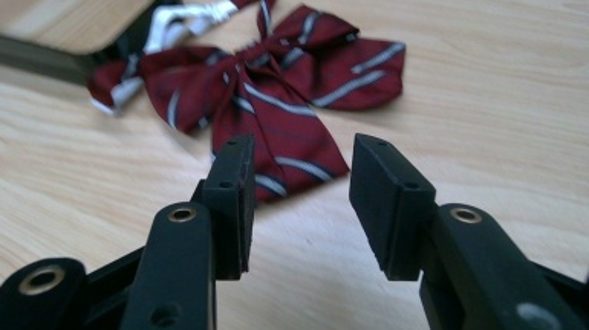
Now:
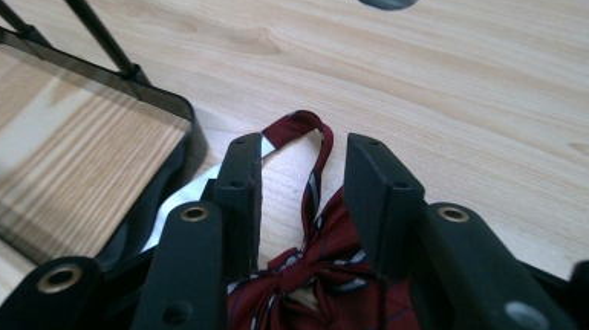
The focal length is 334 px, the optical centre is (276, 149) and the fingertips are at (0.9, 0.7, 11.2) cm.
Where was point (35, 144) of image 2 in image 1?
[49, 20]
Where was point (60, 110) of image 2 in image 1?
[68, 1]
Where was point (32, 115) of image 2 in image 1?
[44, 6]
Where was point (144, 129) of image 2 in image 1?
[137, 4]
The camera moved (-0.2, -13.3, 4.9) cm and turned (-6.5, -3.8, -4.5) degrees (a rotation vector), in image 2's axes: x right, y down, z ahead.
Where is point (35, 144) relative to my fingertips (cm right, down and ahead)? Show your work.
In image 1: (49, 20)
Lens distortion: small
With the camera's turn undone = (49, 20) rotated by (6.5, 3.8, 4.5) degrees = (81, -36)
Shift in y = -36 - 144 = -180 px
Pixels from centre = -36 - 149 = -185 px
Depth = (focal length × move down - pixels from centre × move ahead) / shift = (334 × (-13.3) - (-185) × 4.9) / (-180) = (-4442.2 - (-906.5)) / (-180) = -3535.7 / (-180) = 19.6 cm
Right of the camera ≈ -14.3 cm
Down from the camera ≈ -0.3 cm
From the fingertips = (right, down, depth) - fingertips = (-14.3, -0.3, 19.6) - (0.9, 0.7, 11.2) = (-15.2, -1.0, 8.4) cm
Between the fingers? no
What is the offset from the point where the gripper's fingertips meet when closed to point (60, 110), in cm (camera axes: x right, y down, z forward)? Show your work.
In image 1: (68, 1)
Lens distortion: small
With the camera's turn undone = (68, 1) rotated by (6.5, 3.8, 4.5) degrees = (100, -56)
Shift in y = -56 - 110 = -166 px
Pixels from centre = -56 - 149 = -205 px
Depth = (focal length × move down - pixels from centre × move ahead) / shift = (334 × (-13.3) - (-205) × 4.9) / (-166) = (-4442.2 - (-1004.5)) / (-166) = -3437.7 / (-166) = 20.7 cm
Right of the camera = (x - centre x) × depth / focal length = (60 - 276) × 20.7 / 334 = -13.4 cm
Down from the camera = (y - centre y) × depth / focal length = (110 - 149) × 20.7 / 334 = -2.4 cm
From the fingertips = (right, down, depth) - fingertips = (-13.4, -2.4, 20.7) - (0.9, 0.7, 11.2) = (-14.3, -3.1, 9.5) cm
Between the fingers? no
